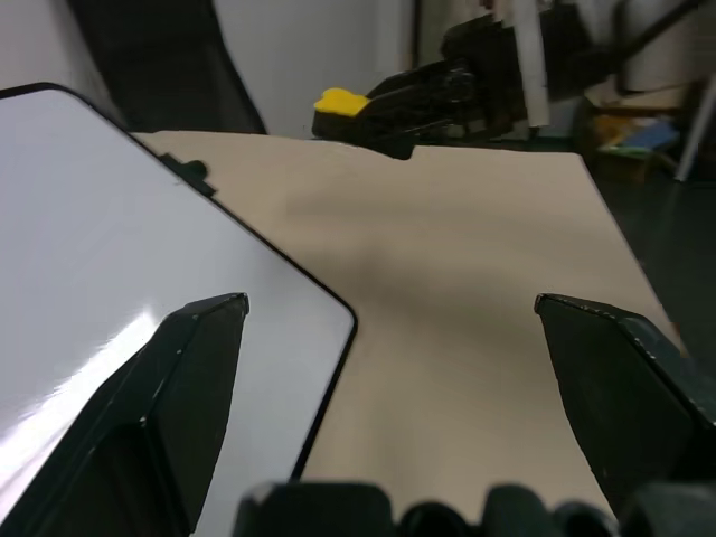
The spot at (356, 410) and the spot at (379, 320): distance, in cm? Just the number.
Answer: 6.8
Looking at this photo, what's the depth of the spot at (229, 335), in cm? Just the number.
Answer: 9.0
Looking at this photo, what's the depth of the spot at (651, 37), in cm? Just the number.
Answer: 17.7
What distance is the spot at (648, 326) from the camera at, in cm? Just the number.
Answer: 7.3
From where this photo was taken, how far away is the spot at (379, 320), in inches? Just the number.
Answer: 10.7
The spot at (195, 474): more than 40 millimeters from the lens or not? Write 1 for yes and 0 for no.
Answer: 1
